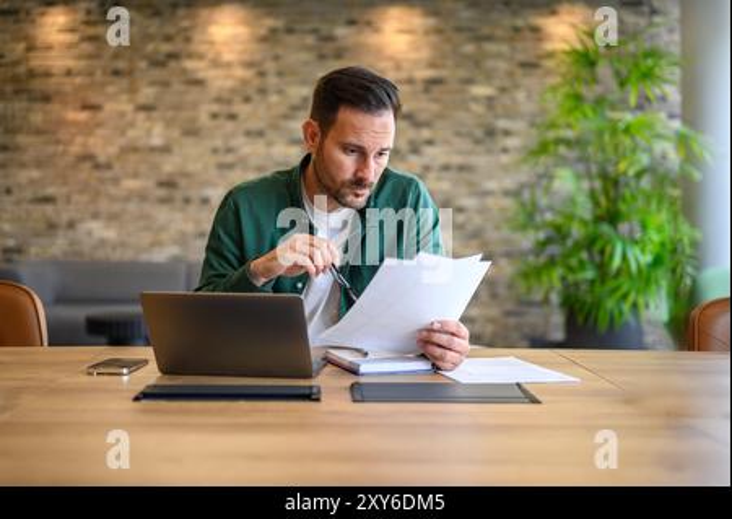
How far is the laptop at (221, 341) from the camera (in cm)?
115.9
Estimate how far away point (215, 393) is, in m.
1.022
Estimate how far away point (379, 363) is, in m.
1.284
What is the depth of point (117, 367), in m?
1.283
